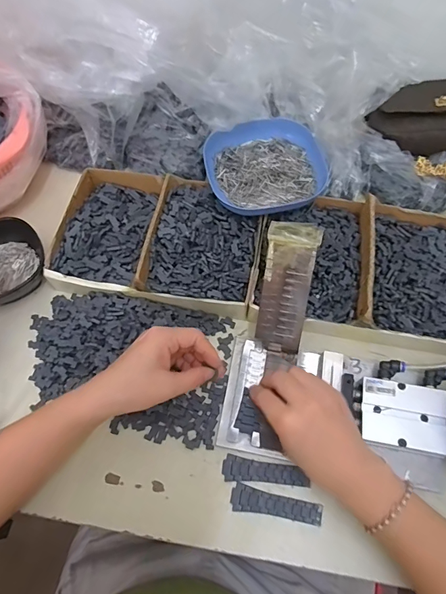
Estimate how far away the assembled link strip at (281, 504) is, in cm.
36.9
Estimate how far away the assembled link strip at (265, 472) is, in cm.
38.2
